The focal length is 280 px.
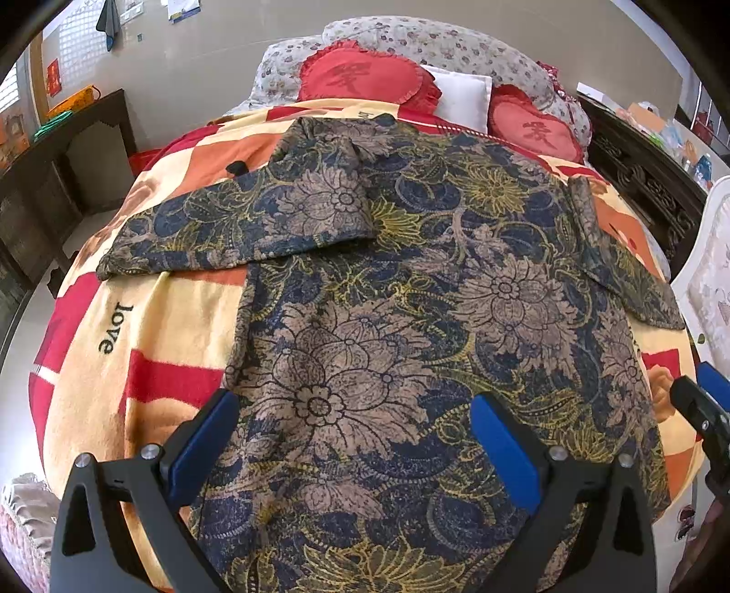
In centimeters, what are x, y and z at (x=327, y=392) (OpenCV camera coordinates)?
(-1.7, 5.6, 18.7)

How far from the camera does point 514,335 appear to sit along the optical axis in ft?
0.69

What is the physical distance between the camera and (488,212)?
0.29 metres

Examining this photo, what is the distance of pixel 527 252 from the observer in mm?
265

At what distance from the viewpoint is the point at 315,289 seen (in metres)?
0.23

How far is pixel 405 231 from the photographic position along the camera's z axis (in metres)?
0.28

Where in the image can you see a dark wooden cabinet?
(69, 169)

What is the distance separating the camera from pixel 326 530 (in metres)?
0.13

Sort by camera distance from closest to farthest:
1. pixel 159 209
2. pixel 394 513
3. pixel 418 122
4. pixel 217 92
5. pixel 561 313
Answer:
pixel 394 513 < pixel 561 313 < pixel 159 209 < pixel 418 122 < pixel 217 92

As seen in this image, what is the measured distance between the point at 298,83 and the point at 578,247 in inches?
36.58

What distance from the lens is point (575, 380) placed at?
7.26 inches

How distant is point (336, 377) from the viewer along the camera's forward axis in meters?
0.19

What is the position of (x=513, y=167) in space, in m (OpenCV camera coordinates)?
(0.232, -0.209, 0.315)

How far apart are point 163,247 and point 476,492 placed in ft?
1.10

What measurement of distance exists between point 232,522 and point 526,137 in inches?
42.59

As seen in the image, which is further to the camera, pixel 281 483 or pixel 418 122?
pixel 418 122

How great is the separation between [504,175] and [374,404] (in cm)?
32.9

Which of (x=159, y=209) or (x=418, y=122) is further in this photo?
(x=418, y=122)
